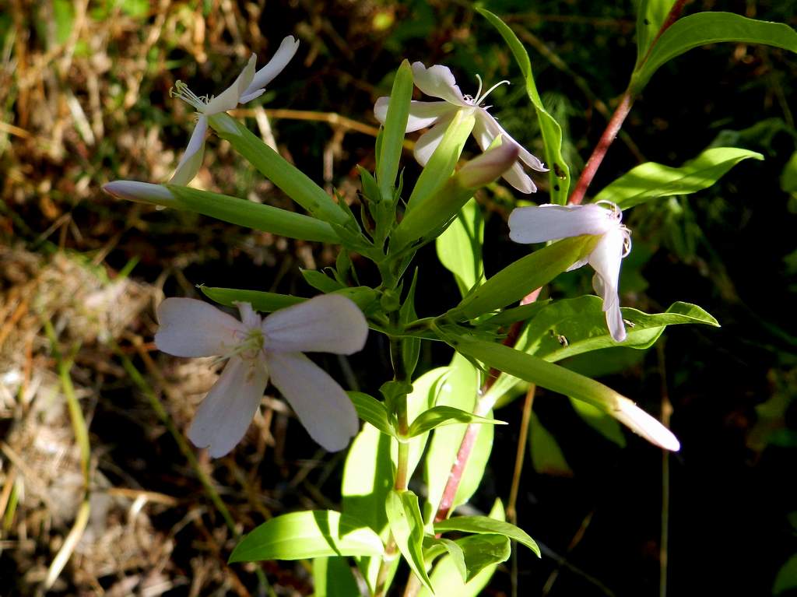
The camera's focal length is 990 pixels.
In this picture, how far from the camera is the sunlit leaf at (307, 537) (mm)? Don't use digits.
one hundred forty-four millimetres
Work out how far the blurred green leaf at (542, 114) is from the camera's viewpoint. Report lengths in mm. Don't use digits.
one hundred thirty-six millimetres
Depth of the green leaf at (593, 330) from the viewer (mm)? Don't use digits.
one hundred thirty-three millimetres
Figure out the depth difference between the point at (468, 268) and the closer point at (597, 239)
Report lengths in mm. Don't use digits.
thirty-six millimetres
